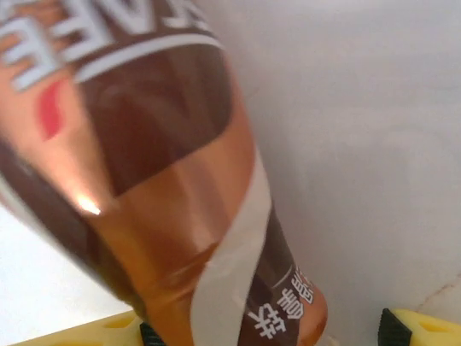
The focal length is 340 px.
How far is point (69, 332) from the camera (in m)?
0.074
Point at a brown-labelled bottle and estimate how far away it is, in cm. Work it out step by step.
Location: (171, 171)
Edge pixels: (62, 251), (264, 169)
Span in pixels = sqrt((264 - 62)^2 + (251 - 169)^2) = 218 px
Real span: about 3.9 cm
Distance from the camera = focal length * real span / span in pixels = 340 * 3.9 / 218 = 6.1 cm
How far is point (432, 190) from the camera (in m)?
0.089
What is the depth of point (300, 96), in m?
0.095
